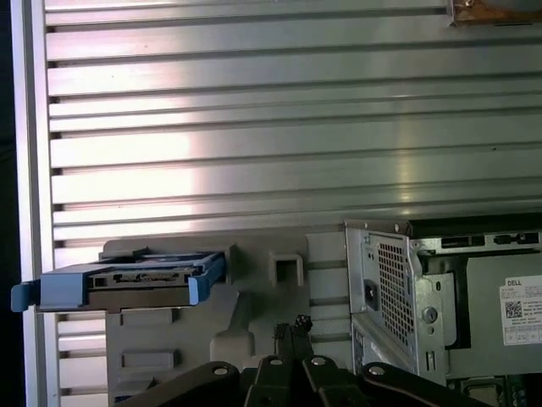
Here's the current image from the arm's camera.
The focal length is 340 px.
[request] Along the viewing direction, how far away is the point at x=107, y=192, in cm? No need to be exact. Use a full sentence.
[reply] The point at x=107, y=192 sits 37 cm from the camera.
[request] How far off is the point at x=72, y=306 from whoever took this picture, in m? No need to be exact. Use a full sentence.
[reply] The z-distance from the camera to the point at x=72, y=306 is 0.20 m.
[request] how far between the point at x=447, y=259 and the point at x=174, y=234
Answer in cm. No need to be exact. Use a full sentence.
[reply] The straight-line distance between the point at x=447, y=259 and the point at x=174, y=234 is 27 cm.
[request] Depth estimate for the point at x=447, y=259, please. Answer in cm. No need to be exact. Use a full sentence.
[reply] Seen from the camera, the point at x=447, y=259 lies at a depth of 20 cm.
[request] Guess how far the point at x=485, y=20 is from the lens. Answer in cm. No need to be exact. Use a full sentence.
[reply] Along the camera's viewing axis, the point at x=485, y=20 is 37 cm out.
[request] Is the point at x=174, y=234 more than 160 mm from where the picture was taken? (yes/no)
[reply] yes
